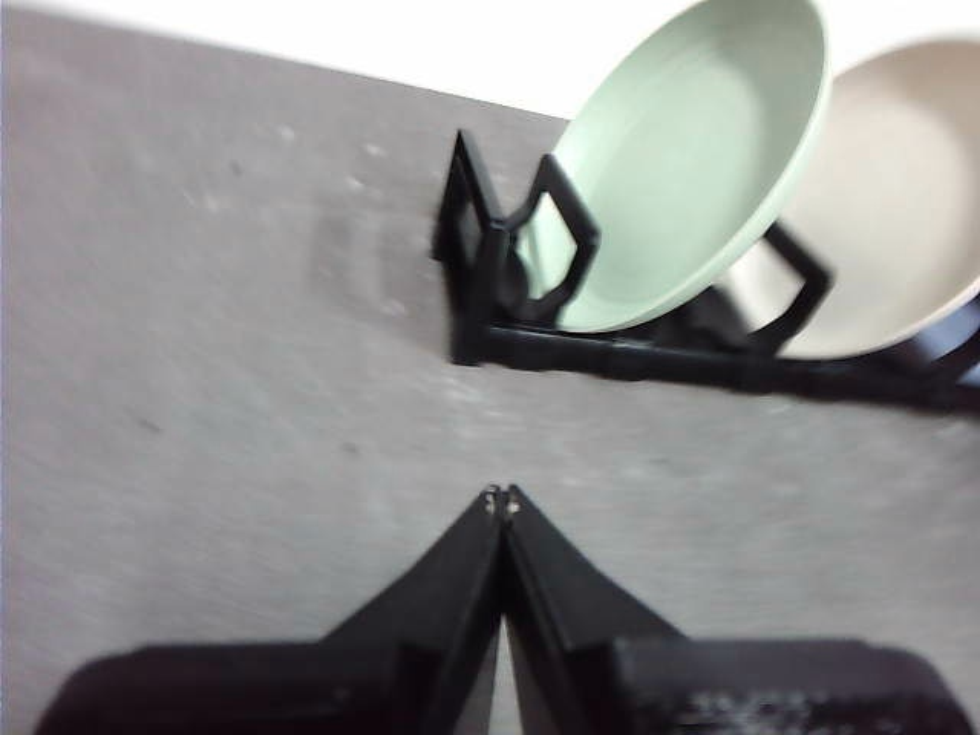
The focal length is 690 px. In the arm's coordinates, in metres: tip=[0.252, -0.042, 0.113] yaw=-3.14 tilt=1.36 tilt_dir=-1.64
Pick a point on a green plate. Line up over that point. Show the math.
Green plate: at (682, 153)
Spot straight below the gripper: below the picture
Gap right in the picture ≈ 0.097 m
Gap up in the picture ≈ 0.279 m
Picture right, in the arm's axes = (cos(yaw), sin(yaw)) = (cos(-3.14), sin(-3.14)) = (-1.000, -0.002)
Picture up, in the arm's axes = (-sin(yaw), cos(yaw)) = (0.002, -1.000)
Move = gap right * picture right + gap up * picture up = 0.097 * (-1.000, -0.002) + 0.279 * (0.002, -1.000) = (-0.096, -0.279) m
New position = tip + move = (0.252, -0.042) + (-0.096, -0.279) = (0.156, -0.321) m
Length of the move = sqrt((-0.096)^2 + (-0.279)^2) = 0.295 m
Lined up already (within 0.02 m)? 0.295 >= 0.02, so no
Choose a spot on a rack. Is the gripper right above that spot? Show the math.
Rack: at (702, 345)
Spot straight below the gripper: below the picture
Gap right in the picture ≈ 0.151 m
Gap up in the picture ≈ 0.256 m
Picture right, in the arm's axes = (cos(yaw), sin(yaw)) = (cos(-3.14), sin(-3.14)) = (-1.000, -0.002)
Picture up, in the arm's axes = (-sin(yaw), cos(yaw)) = (0.002, -1.000)
Move = gap right * picture right + gap up * picture up = 0.151 * (-1.000, -0.002) + 0.256 * (0.002, -1.000) = (-0.150, -0.256) m
New position = tip + move = (0.252, -0.042) + (-0.150, -0.256) = (0.102, -0.298) m
Length of the move = sqrt((-0.150)^2 + (-0.256)^2) = 0.297 m
Lined up (within 0.02 m)? 0.297 >= 0.02, so no
